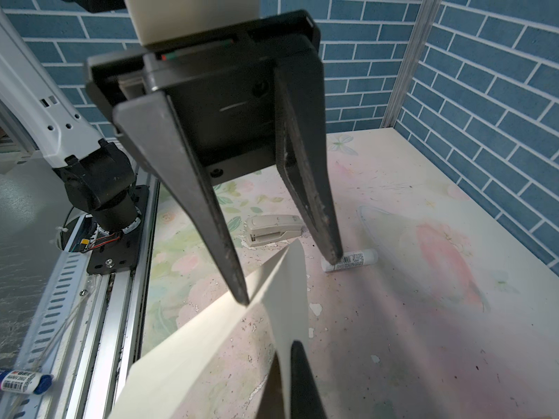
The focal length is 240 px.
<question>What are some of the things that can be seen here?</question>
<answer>Robot arm, grippers, paper, stapler, glue stick-like tube, table, brick-patterned walls</answer>
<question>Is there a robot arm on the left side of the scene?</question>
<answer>Yes, a white and black robot arm is on the left.</answer>
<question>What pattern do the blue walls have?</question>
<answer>Rectangular bricks with pale lines</answer>
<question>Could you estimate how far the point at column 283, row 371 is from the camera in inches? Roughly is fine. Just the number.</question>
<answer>3</answer>
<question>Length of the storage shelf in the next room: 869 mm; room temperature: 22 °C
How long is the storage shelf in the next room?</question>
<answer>The storage shelf in the next room is 869 mm long.</answer>
